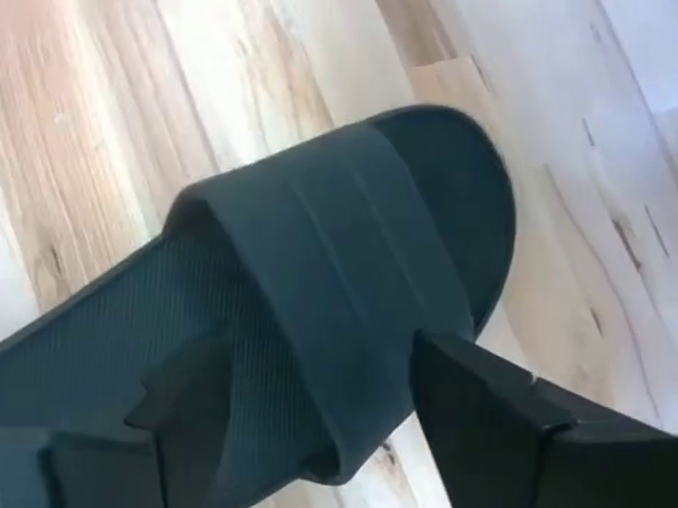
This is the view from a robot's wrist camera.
| TCP centering move for the dark slide | right: 0.5 cm, up: 1.2 cm |
| the dark slide approach-axis distance ahead of gripper | 2.7 cm |
